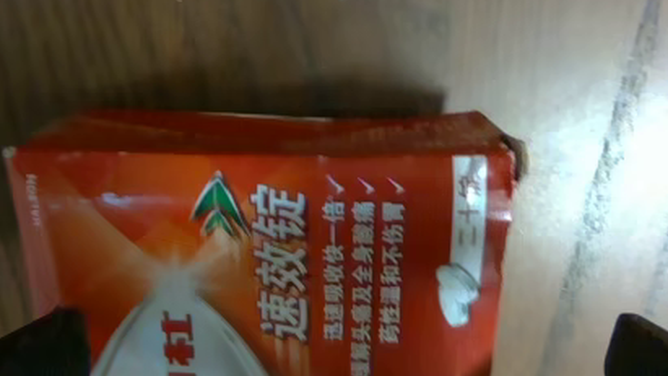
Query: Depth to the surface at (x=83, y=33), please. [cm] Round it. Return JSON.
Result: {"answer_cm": 11}
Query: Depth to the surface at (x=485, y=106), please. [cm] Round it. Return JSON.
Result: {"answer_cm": 12}
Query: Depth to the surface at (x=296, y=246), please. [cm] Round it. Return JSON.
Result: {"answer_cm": 9}
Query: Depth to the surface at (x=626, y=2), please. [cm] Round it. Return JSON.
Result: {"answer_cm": 11}
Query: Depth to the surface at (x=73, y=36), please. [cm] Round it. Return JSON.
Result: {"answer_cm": 11}
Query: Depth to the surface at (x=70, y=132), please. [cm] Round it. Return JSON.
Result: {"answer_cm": 10}
